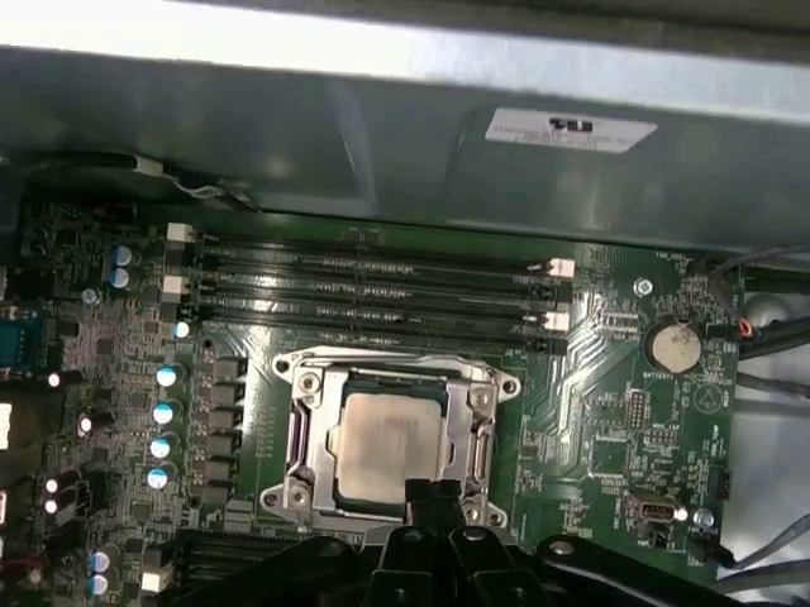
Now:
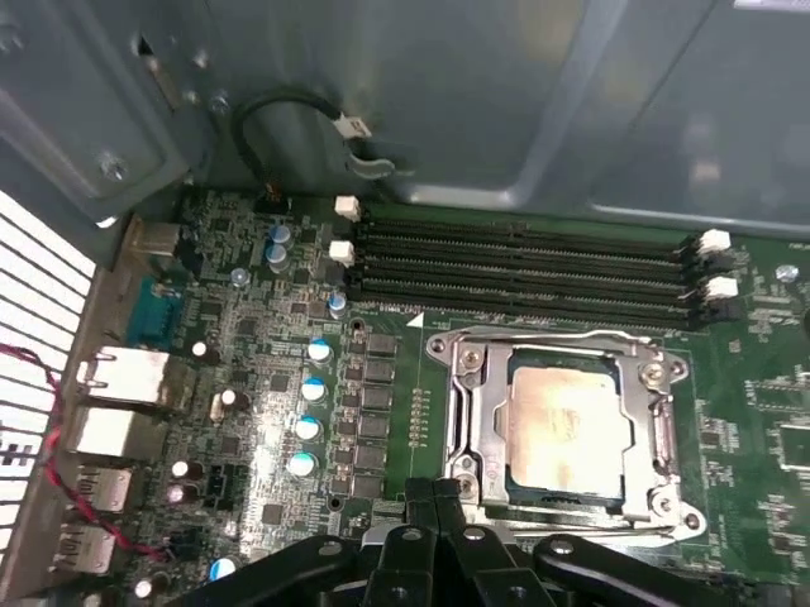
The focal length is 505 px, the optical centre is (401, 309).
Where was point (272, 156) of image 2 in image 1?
[93, 182]
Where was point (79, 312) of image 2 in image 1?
out of view
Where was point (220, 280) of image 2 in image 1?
[74, 298]
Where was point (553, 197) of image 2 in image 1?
[402, 213]
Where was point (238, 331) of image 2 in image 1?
[97, 351]
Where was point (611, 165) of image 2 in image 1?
[444, 202]
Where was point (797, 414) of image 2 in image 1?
[616, 428]
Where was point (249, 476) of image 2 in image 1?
[120, 480]
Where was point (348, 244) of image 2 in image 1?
[181, 279]
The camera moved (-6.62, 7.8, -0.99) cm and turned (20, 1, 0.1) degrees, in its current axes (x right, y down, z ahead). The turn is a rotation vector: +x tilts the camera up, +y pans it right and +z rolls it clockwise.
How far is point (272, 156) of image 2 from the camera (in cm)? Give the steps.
Match in image 1: (93, 182)
Lens distortion: small
Corrected for the turn = (93, 182) rotated by (-20, -1, -0.1) degrees = (89, 361)
Parallax in y = 361 - 156 = 205 px
Pixels from centre = 361 - 309 = 52 px
Depth = (focal length × move down - pixels from centre × move ahead) / parallax = (505 × 7.8 - 52 × (-0.99)) / 205 = (3939 - (-51.48)) / 205 = 3990.48 / 205 = 19.5 cm
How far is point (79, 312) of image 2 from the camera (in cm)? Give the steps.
Match in image 1: out of view, so can't triangulate
Estimated depth ≈ 15.7 cm
